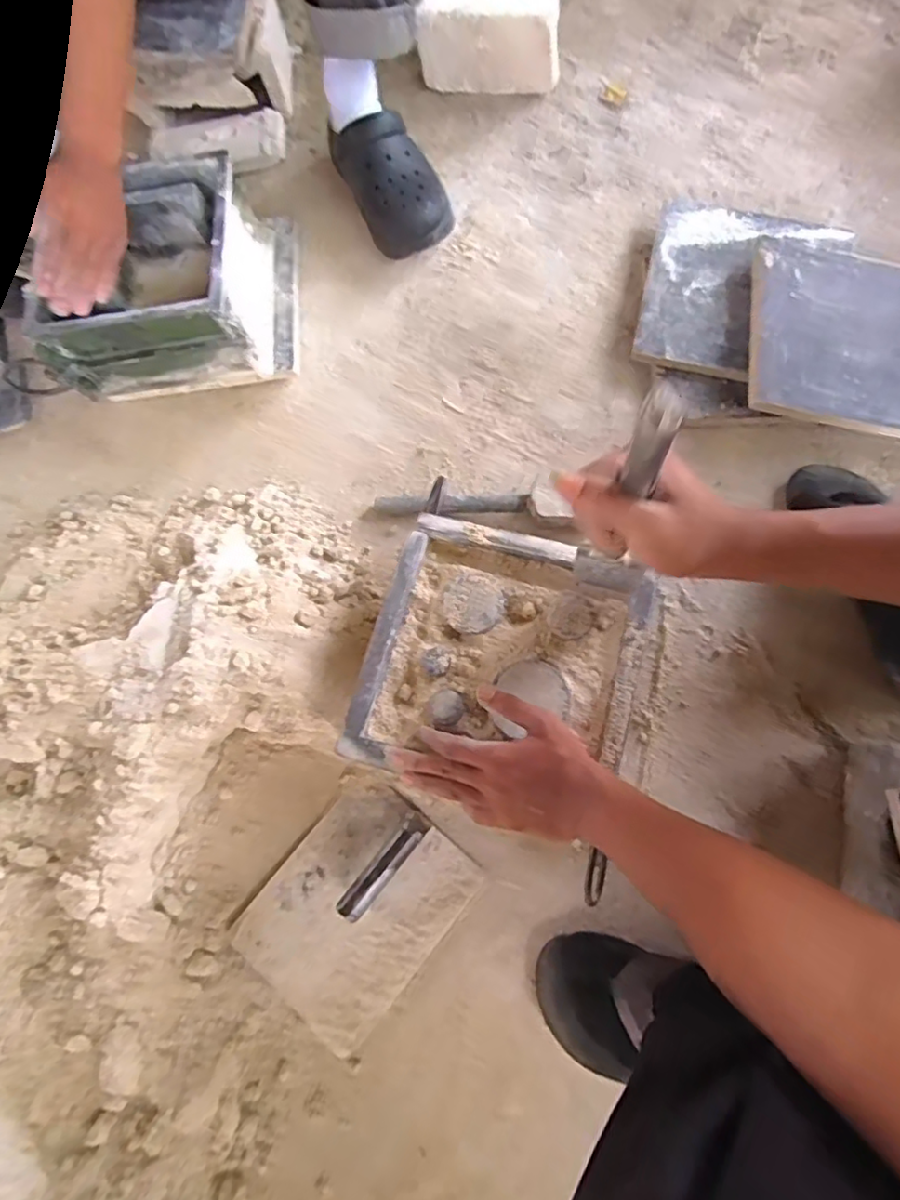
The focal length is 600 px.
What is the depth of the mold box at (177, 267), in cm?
73.7
